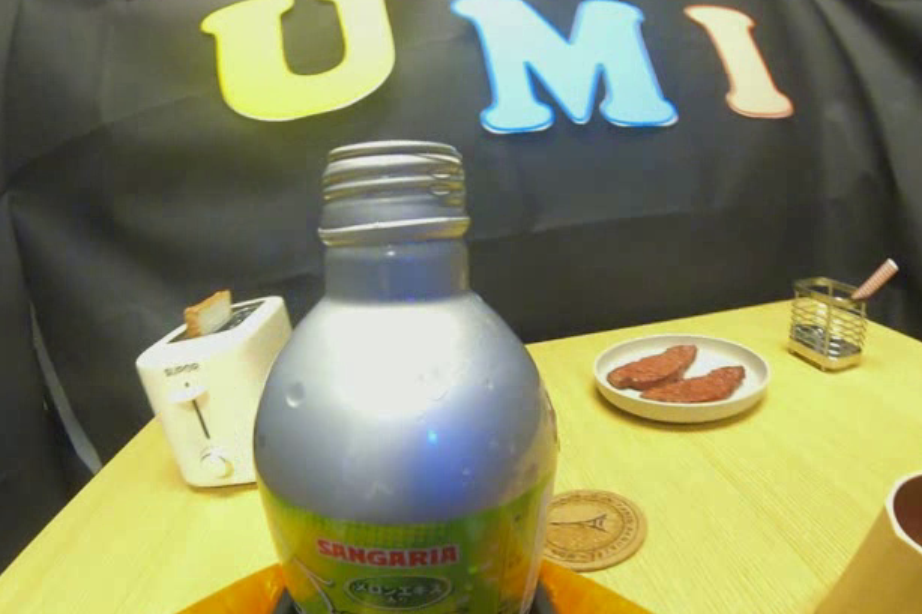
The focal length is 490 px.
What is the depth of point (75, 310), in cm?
69.9
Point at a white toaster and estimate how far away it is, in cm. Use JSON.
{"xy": [213, 406], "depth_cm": 39.9}
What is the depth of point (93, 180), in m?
0.625
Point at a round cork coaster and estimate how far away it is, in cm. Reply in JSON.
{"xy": [595, 530], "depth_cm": 31.6}
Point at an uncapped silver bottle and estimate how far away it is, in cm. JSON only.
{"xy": [404, 440], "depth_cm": 7.8}
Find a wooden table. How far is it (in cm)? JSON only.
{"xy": [762, 515], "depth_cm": 28.1}
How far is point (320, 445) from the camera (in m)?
0.081
